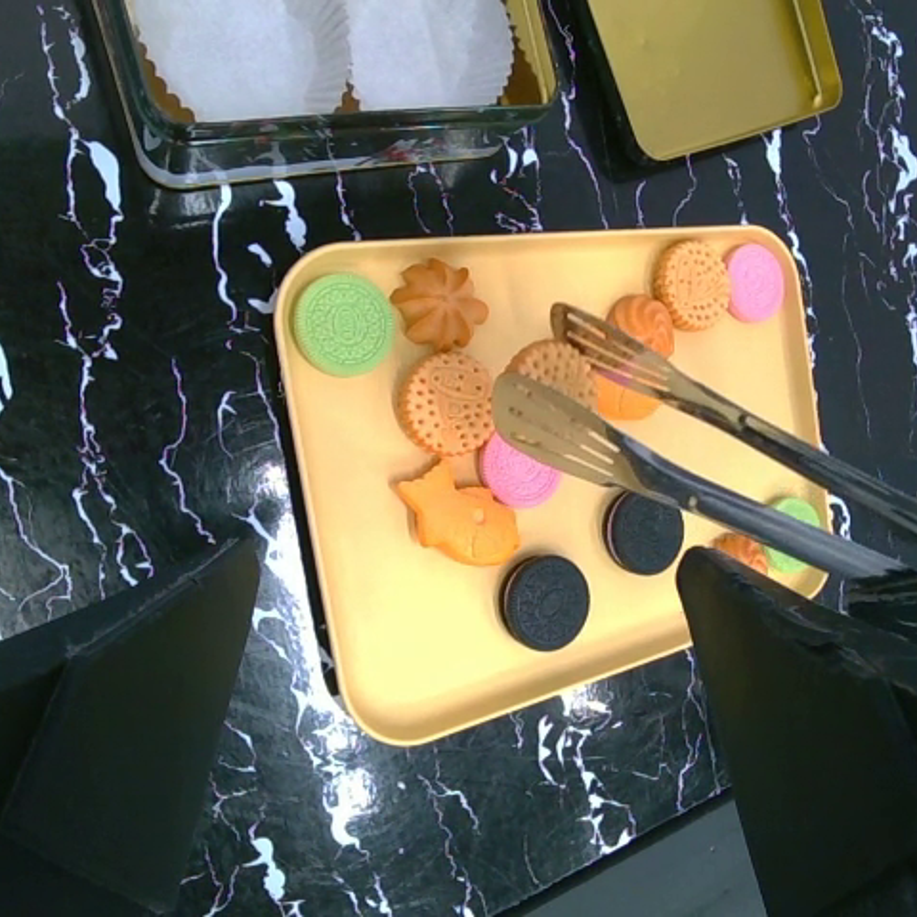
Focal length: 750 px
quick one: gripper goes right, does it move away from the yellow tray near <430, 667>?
yes
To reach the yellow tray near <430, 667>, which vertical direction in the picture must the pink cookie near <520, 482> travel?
down
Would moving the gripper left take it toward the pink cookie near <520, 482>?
no
